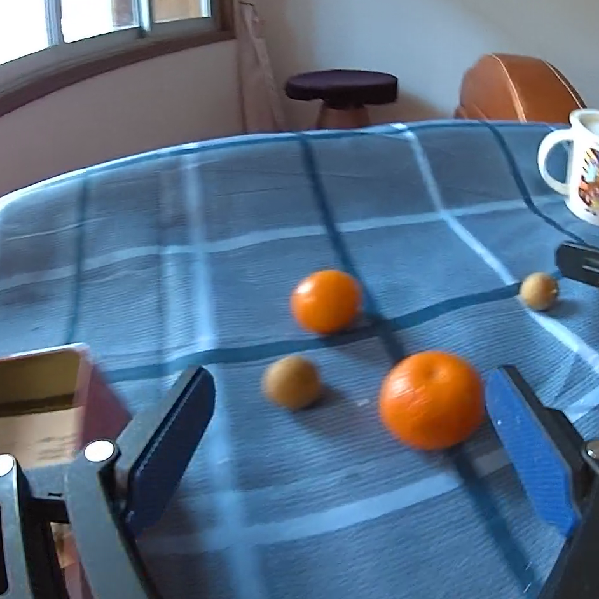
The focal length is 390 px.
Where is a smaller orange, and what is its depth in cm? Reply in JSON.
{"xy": [327, 299], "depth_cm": 21.7}
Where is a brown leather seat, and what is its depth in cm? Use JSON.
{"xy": [507, 86], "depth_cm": 113.6}
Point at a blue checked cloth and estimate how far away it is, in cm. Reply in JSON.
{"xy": [305, 534], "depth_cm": 13.0}
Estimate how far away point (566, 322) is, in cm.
22.2
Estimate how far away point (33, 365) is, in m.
0.145
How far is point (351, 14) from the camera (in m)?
1.990
